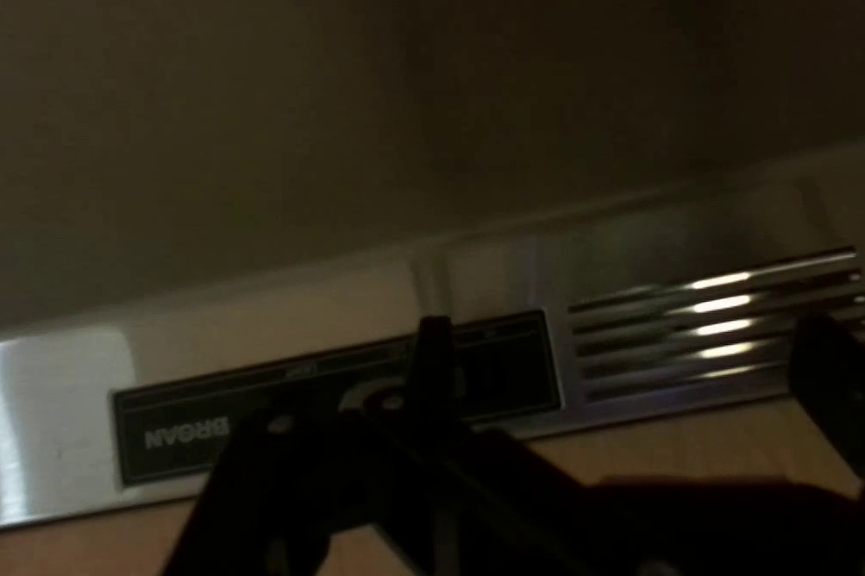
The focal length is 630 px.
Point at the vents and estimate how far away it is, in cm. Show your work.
Pixel: (719, 328)
Edge pixels: (713, 275), (733, 381)
Apparent size = sqrt((733 - 713)^2 + (381 - 275)^2) = 108 px
True size: about 3.0 cm
Depth = focal length * true size / apparent size = 630 * 3.0 / 108 = 17.5 cm
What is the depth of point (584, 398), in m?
0.184
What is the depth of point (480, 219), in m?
0.186
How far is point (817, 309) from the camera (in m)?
0.177
